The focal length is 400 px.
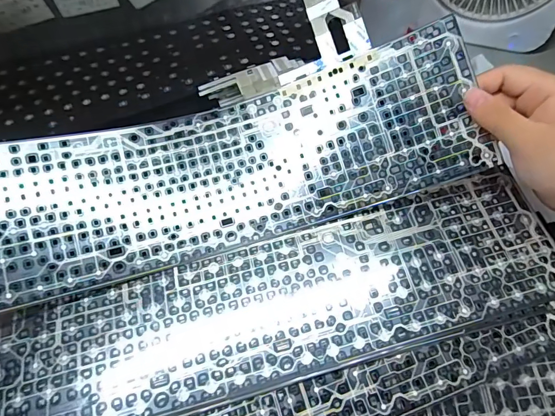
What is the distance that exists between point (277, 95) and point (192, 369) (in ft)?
0.733

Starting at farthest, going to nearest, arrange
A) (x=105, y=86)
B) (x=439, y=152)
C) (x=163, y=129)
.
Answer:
(x=105, y=86), (x=163, y=129), (x=439, y=152)

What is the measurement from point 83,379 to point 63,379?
13 millimetres

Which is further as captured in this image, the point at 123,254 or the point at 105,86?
the point at 105,86

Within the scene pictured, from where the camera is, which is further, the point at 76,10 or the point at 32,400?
the point at 76,10

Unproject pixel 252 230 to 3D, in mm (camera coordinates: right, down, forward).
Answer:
(-19, 18, 322)

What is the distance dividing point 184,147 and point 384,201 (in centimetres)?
17.2

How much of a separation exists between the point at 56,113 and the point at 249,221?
257mm

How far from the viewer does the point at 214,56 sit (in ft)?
1.479

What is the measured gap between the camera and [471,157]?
300mm

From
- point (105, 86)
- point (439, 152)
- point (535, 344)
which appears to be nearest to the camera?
point (535, 344)

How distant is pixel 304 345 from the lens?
11.07 inches

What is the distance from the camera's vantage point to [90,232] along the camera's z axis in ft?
1.034

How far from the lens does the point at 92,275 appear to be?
309 millimetres

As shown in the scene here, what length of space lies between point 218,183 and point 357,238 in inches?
4.78

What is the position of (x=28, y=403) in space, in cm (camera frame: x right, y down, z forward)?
(-16.2, 12.8, 28.0)

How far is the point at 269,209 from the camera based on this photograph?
326 mm

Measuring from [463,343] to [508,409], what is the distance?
5.0 centimetres

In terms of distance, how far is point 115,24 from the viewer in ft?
1.634

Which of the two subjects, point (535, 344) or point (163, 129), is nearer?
point (535, 344)

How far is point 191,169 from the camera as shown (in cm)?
33.6

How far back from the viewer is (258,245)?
1.047ft

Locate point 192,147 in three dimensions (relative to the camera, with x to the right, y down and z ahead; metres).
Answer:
(-0.070, -0.051, 0.341)
